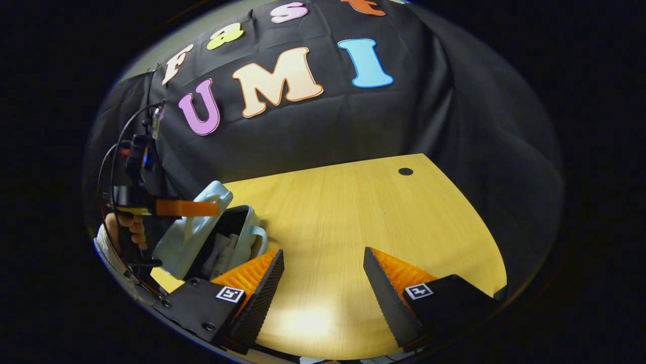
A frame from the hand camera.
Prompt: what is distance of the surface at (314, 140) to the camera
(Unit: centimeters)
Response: About 69 cm.

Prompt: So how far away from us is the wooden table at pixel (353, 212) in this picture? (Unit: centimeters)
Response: About 46 cm.

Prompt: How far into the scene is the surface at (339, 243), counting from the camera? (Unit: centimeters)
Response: About 38 cm.

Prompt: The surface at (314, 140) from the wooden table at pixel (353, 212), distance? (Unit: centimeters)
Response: About 41 cm.

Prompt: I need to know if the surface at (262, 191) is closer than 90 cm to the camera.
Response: Yes.

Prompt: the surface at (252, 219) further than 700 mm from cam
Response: No.

